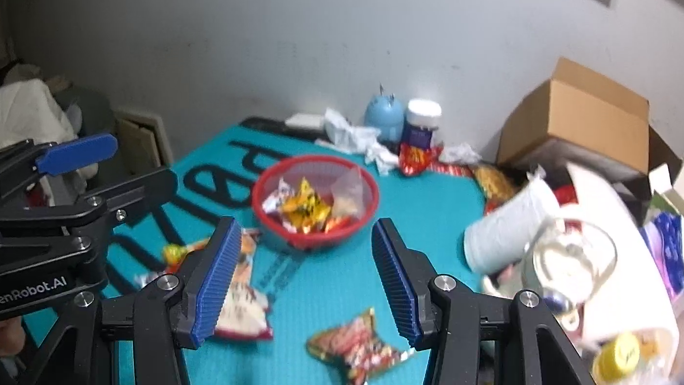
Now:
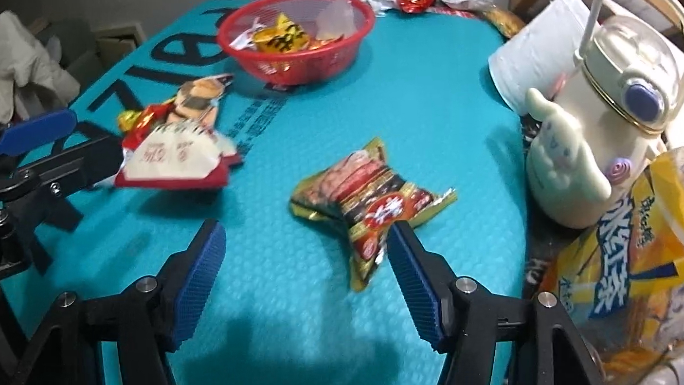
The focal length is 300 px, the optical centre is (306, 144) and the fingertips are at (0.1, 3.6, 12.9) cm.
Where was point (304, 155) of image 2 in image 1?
[317, 313]
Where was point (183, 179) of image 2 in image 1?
[232, 331]
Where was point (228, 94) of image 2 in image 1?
[258, 248]
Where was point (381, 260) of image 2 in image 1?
out of view
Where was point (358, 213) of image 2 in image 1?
[354, 362]
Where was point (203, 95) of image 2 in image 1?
[241, 251]
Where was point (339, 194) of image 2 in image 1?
[342, 351]
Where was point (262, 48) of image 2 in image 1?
[288, 214]
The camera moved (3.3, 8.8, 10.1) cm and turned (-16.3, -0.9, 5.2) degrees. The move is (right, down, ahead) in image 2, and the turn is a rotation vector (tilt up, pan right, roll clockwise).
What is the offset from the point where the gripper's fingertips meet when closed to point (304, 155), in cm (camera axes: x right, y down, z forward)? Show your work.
Same point in image 1: (317, 313)
Lens distortion: too large to triangulate
Depth ~ 25.6 cm
Right of the camera = (x - centre x) * depth / focal length = (304 - 306) * 25.6 / 300 = -0.2 cm
Down from the camera = (y - centre y) * depth / focal length = (155 - 144) * 25.6 / 300 = 0.9 cm
From the fingertips = (right, down, depth) - fingertips = (-0.2, 0.9, 25.6) - (0.1, 3.6, 12.9) = (-0.3, -2.7, 12.7) cm
Is that point where the fingertips would close? no
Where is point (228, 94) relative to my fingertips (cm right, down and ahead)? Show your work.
Same point in image 1: (258, 248)
Lens distortion: too large to triangulate
Depth ~ 33.0 cm
Right of the camera ~ -8.9 cm
Down from the camera ~ -5.7 cm
From the fingertips = (right, down, depth) - fingertips = (-8.9, -5.7, 33.0) - (0.1, 3.6, 12.9) = (-9.0, -9.3, 20.1) cm
Is that point where the fingertips would close? no
